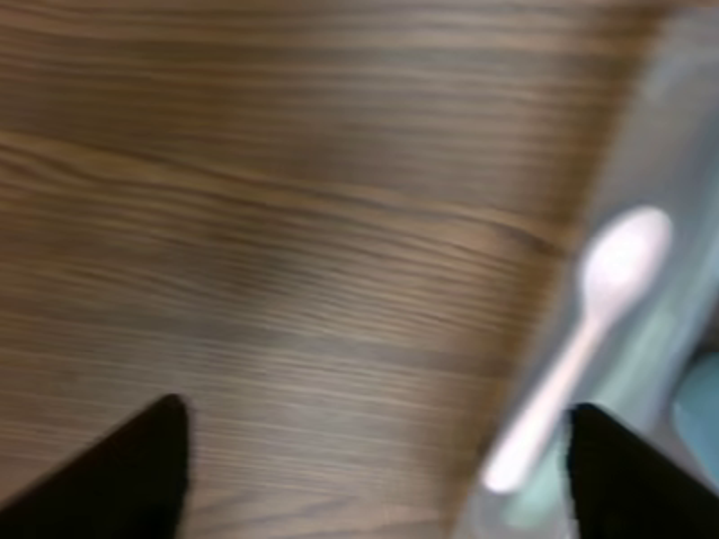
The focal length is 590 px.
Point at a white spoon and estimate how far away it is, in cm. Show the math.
Position in the image: (626, 250)
Endpoints: (481, 482), (654, 208)
Span in the image = sqrt((654 - 481)^2 + (482 - 208)^2) = 324 px
Actual span ≈ 15.9 cm
Depth = focal length * actual span / span in the image = 590 * 15.9 / 324 = 29.0 cm
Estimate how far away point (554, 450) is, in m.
0.30
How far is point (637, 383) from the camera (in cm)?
29.3
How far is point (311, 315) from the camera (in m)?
0.27
